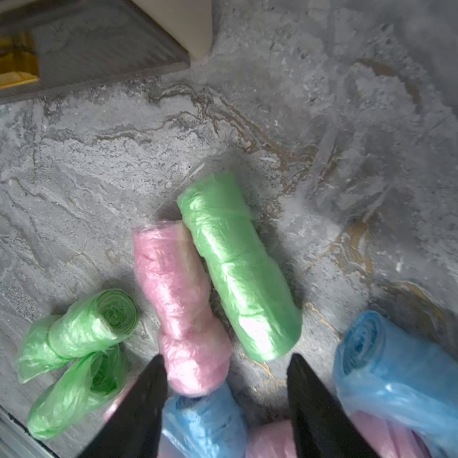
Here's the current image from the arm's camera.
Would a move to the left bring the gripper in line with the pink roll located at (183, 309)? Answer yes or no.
yes
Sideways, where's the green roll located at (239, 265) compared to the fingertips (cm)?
0.5 centimetres to the right or so.
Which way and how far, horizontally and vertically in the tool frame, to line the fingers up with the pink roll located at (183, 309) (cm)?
You'd move 2.9 centimetres to the left and 2.5 centimetres down.
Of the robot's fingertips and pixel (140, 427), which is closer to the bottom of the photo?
Pixel (140, 427) is closer to the bottom edge than the robot's fingertips.
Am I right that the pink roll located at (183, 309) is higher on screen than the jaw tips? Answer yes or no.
Yes.
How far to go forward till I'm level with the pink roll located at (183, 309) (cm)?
About 5.5 centimetres.
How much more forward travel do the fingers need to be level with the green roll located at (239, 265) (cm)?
5.2 centimetres more.
